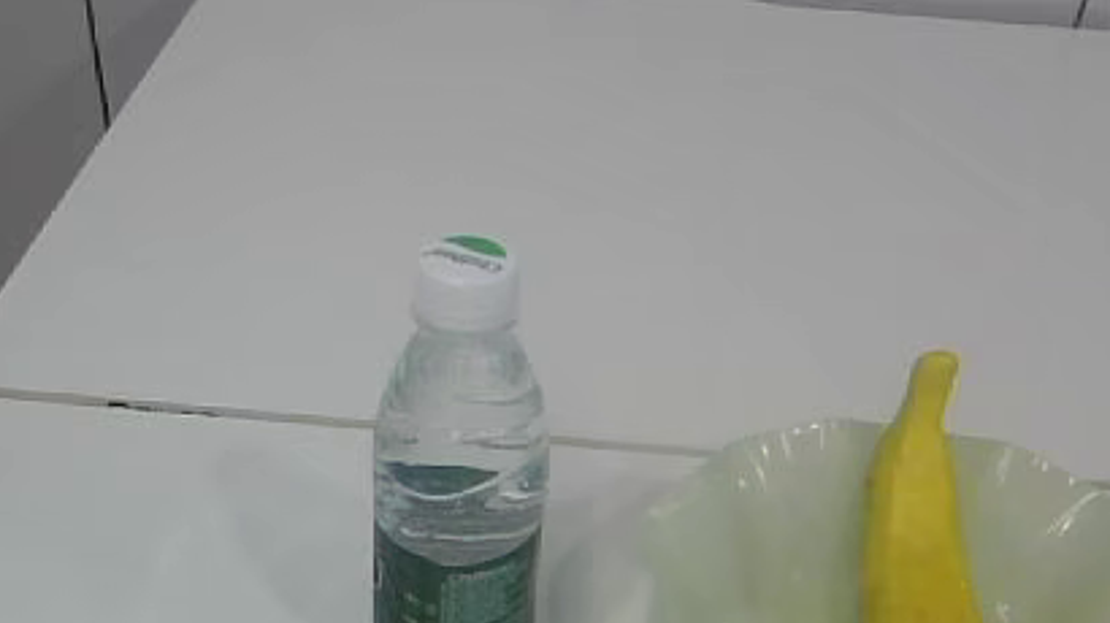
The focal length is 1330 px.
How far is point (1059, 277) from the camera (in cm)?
75.3
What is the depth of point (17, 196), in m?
1.226
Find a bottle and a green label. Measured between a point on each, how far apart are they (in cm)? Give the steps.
Bottle: at (461, 440), depth ≈ 40.4 cm
Green label: at (448, 618), depth ≈ 43.7 cm
Offset in the image plane ≈ 5.8 cm
Depth offset = 43.7 − 40.4 = 3.3 cm
Total distance = √(offset in the image plane² + depth offset²) = √(5.8² + 3.3²) = 6.7 cm
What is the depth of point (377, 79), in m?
0.906
